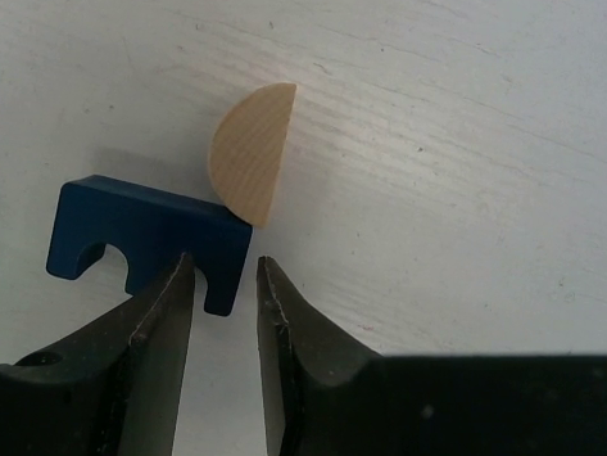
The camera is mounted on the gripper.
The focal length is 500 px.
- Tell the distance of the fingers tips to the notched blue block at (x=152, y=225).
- roughly 1 in
